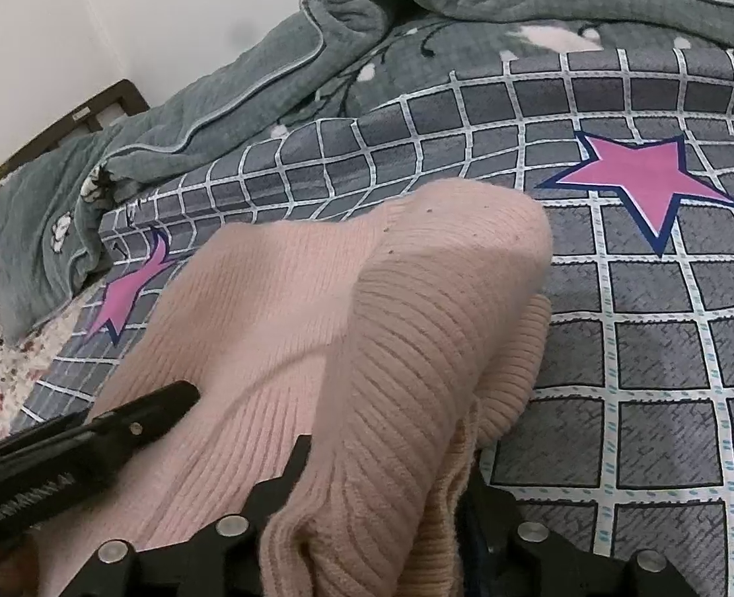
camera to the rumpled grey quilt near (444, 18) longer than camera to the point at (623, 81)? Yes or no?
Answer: yes
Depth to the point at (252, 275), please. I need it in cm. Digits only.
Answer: 21.3
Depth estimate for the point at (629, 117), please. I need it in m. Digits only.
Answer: 0.234
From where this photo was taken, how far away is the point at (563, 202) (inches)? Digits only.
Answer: 7.9
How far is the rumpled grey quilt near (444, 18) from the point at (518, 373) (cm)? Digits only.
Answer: 33.0
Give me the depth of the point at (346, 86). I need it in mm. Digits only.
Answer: 335
